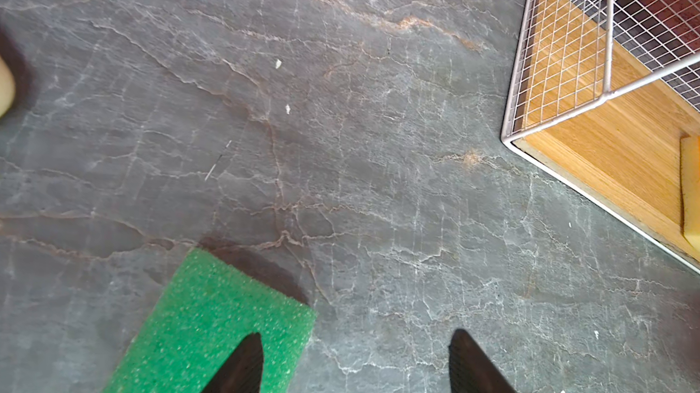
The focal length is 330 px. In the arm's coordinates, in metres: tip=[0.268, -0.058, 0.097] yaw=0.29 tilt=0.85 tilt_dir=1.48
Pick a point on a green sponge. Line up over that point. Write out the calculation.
Green sponge: pixel (216, 305)
Spot straight below the gripper: (295, 322)
Error right in the image ≈ -0.036 m
Error up in the image ≈ 0.009 m
Image right, in the arm's axes = (cos(yaw), sin(yaw)) = (cos(0.29), sin(0.29)) = (0.958, 0.286)
Image up, in the arm's axes = (-sin(yaw), cos(yaw)) = (-0.286, 0.958)
Move = error right · image right + error up · image up = -0.036 · (0.958, 0.286) + 0.009 · (-0.286, 0.958) = (-0.037, -0.002) m
New position = tip + move = (0.268, -0.058) + (-0.037, -0.002) = (0.231, -0.060) m
Length of the move = √((-0.037)² + (-0.002)²) = 0.037 m
Already lined up (within 0.02 m)? 0.037 ≥ 0.02, so no
